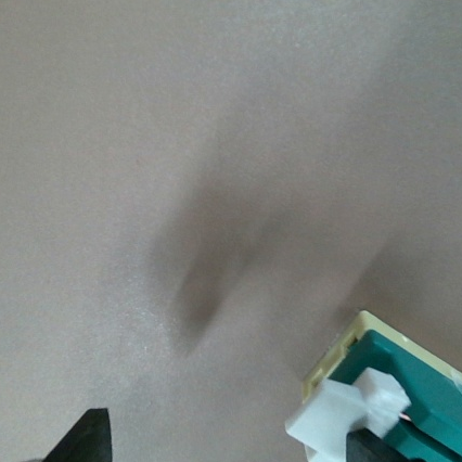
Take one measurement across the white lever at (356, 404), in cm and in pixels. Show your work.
Actual size: about 4.0 cm
Opposite edges: (307, 455), (387, 374)
Apparent size = sqrt((387 - 307)^2 + (455 - 374)^2) = 114 px
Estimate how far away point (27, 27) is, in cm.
14.9
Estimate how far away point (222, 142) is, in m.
0.15
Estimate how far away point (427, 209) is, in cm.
15.6
